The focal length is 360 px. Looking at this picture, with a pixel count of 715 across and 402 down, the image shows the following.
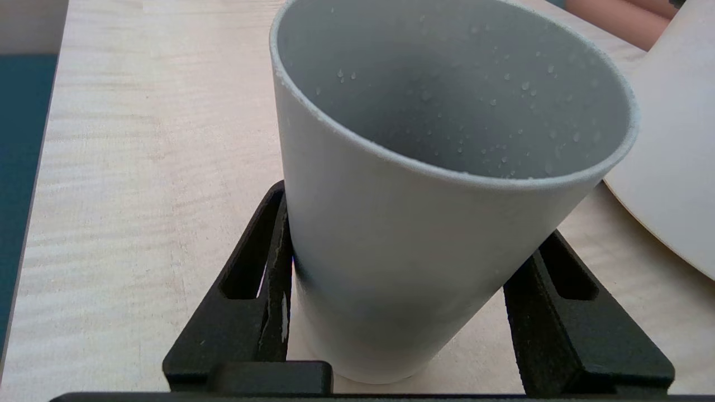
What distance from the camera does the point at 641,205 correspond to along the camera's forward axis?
7.84 inches
